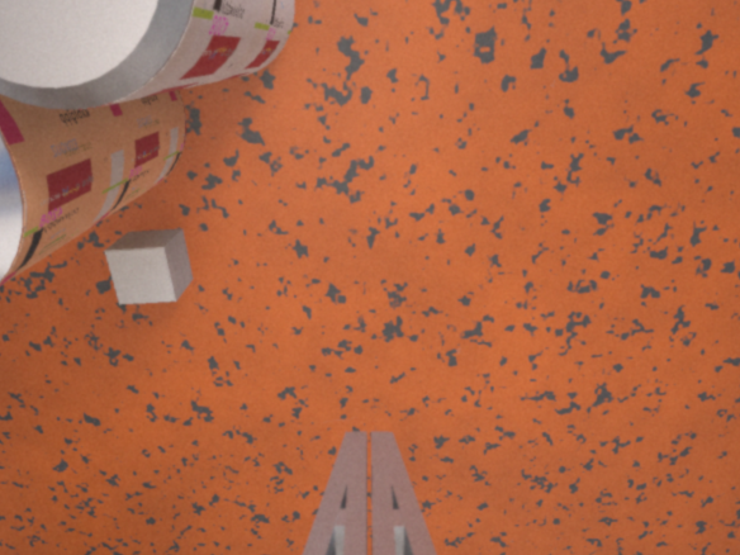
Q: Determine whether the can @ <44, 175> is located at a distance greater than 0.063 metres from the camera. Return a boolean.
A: True
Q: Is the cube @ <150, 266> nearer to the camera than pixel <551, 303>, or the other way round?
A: The cube @ <150, 266>.
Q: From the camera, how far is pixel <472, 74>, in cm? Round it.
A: Around 21 centimetres.
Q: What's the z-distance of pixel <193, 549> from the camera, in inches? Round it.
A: Around 13 inches.
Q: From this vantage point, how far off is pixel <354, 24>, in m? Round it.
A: Around 0.20 metres.
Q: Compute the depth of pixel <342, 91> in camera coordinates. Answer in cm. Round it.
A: Around 21 centimetres.
